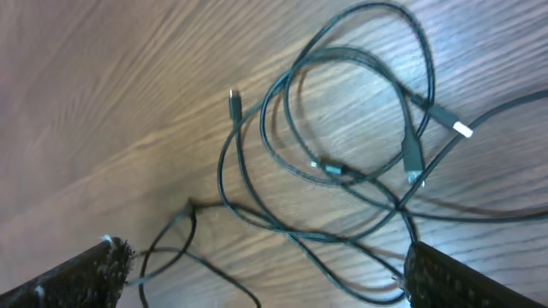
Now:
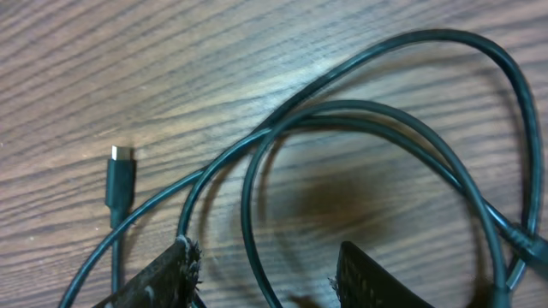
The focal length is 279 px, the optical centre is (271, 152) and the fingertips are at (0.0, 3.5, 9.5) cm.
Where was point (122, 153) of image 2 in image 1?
[234, 94]
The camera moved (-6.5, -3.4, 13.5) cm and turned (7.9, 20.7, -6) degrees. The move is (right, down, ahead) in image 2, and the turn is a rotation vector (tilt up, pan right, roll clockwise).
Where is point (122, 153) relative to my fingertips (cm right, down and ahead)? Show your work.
Same point in image 1: (234, 94)
Lens distortion: small, but the parallax is too slight for a reliable depth
Depth by eye: about 14.4 cm
Right of the camera = (x - centre x) * depth / focal length = (122 - 271) * 14.4 / 279 = -7.7 cm
Down from the camera = (y - centre y) * depth / focal length = (153 - 152) * 14.4 / 279 = 0.1 cm
Offset = (right, down, depth) - fingertips = (-7.7, 0.1, 14.4) - (0.0, 3.5, 9.5) = (-7.7, -3.4, 4.9) cm
Would the fingertips close on that exact spot? no
